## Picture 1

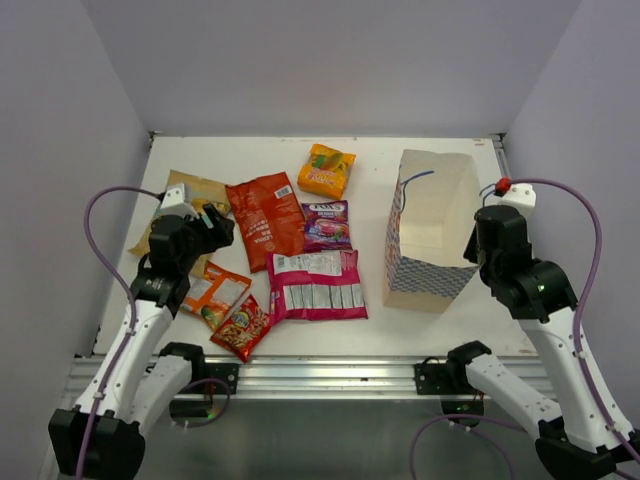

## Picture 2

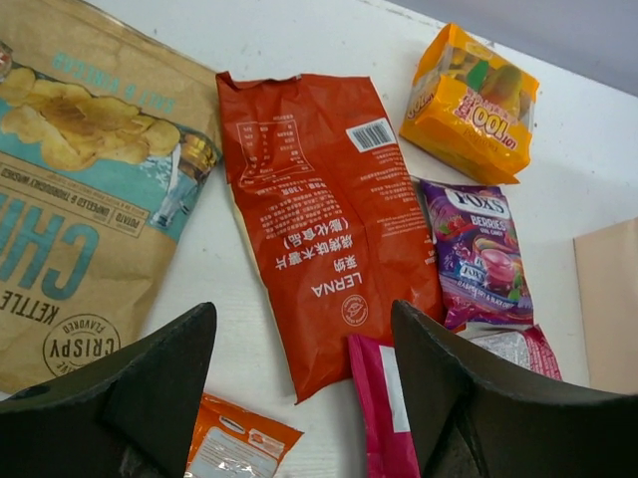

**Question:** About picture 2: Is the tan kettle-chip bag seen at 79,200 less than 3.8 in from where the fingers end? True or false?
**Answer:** False.

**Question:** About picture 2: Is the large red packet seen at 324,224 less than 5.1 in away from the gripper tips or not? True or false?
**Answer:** False.

